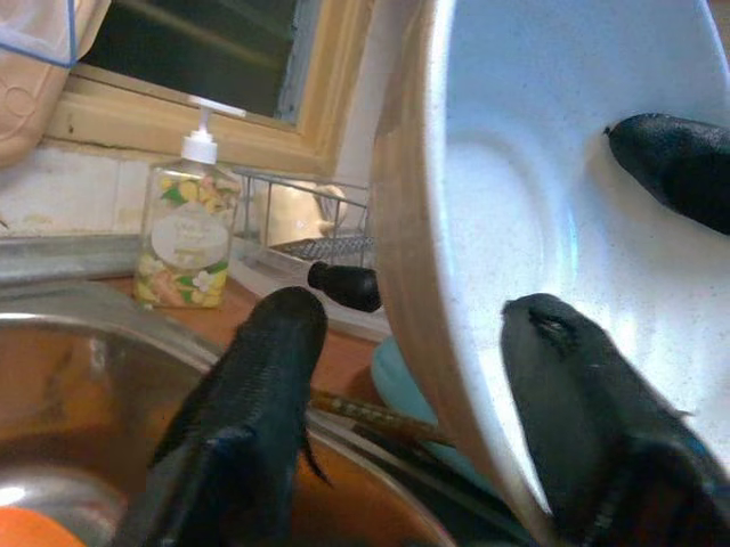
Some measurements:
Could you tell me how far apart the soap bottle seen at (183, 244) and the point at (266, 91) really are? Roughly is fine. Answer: around 0.41 m
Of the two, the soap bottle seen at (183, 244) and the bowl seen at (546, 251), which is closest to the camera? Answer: the bowl
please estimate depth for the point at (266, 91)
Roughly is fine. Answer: around 0.71 m
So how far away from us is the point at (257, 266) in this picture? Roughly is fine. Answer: around 0.52 m
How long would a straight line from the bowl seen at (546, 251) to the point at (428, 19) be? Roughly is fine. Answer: around 0.12 m
